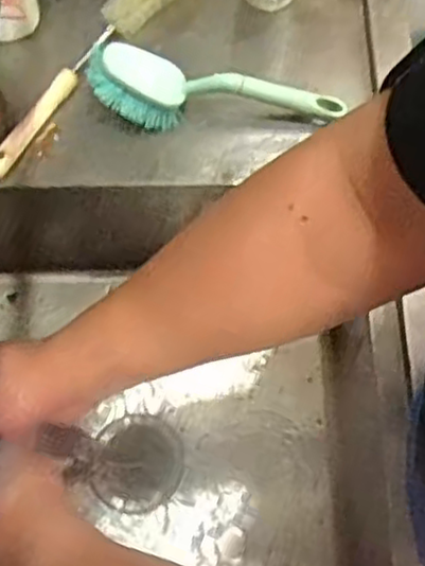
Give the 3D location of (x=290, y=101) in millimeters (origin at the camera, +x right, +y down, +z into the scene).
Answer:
(80, -186, 745)

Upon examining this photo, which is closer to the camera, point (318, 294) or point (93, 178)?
point (318, 294)

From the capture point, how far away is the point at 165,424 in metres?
0.904

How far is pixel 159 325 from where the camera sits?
452 millimetres

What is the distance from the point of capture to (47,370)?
1.636 feet

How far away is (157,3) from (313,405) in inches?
19.68

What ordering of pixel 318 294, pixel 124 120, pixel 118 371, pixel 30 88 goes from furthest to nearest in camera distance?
pixel 30 88 → pixel 124 120 → pixel 118 371 → pixel 318 294

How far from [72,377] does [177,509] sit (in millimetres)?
433

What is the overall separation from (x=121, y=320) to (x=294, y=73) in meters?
0.438

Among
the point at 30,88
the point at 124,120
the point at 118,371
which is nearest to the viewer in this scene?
the point at 118,371

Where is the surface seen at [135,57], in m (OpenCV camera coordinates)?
(-0.077, -0.223, 0.726)

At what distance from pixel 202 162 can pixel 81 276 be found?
28.2 centimetres

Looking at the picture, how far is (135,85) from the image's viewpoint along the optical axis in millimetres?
726

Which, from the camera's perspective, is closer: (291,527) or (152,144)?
(152,144)

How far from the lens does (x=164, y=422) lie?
2.967 ft

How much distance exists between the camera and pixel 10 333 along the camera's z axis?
3.145ft

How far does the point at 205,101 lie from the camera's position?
768 mm

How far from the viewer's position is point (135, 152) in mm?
774

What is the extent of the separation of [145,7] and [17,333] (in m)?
0.432

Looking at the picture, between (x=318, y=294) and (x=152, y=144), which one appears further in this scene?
(x=152, y=144)

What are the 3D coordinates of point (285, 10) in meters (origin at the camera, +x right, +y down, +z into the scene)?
(0.082, -0.307, 0.810)

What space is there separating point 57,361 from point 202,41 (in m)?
0.442

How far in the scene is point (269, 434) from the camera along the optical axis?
89.8 centimetres
